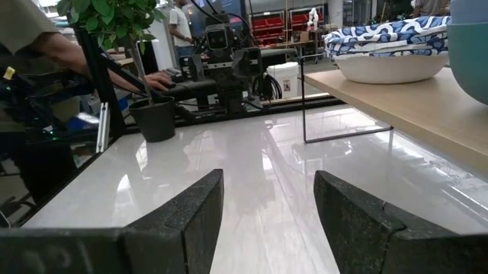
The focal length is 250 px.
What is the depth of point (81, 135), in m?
0.698
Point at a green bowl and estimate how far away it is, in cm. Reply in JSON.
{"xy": [467, 34], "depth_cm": 18.8}
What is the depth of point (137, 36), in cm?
55.8
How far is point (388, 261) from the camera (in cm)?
6.0
